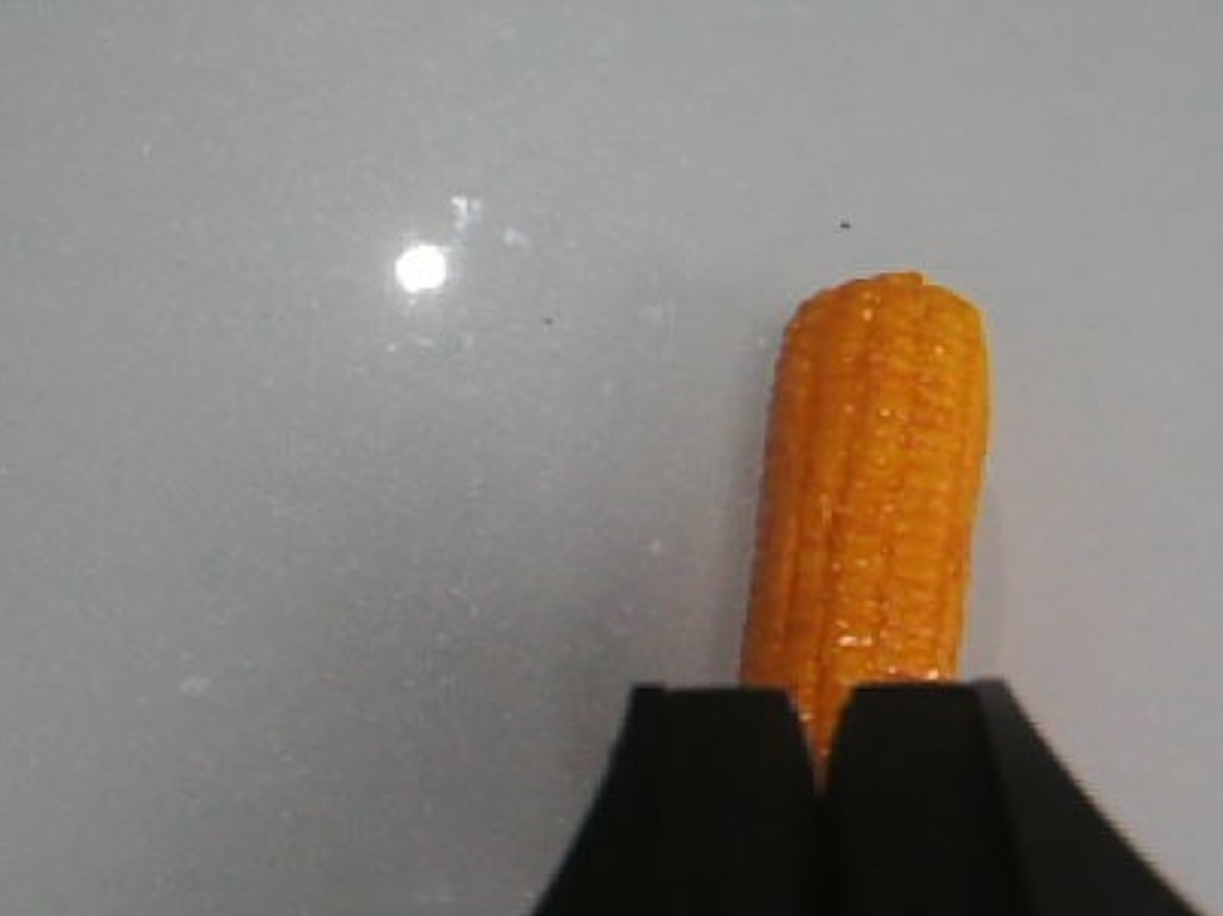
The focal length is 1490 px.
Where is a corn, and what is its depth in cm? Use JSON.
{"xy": [878, 423], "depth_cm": 27.7}
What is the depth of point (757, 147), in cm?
35.7
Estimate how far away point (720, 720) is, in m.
0.104
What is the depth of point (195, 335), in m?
0.319
